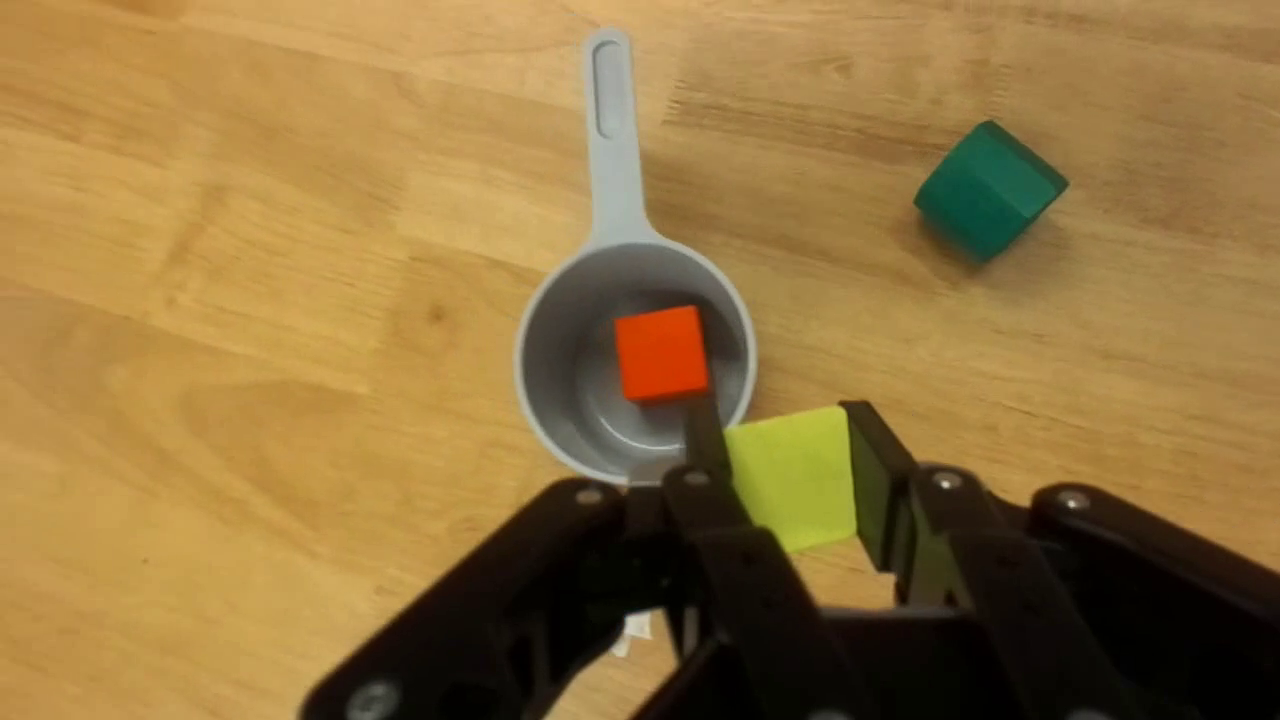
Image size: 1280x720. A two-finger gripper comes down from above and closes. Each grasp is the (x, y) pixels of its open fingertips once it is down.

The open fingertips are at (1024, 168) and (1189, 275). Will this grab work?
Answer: No

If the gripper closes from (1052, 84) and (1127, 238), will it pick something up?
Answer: No

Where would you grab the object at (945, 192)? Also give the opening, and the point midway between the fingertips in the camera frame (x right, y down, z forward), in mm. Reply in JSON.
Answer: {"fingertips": [[931, 152], [1028, 258]], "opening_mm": 56, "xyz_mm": [131, -62, 287]}

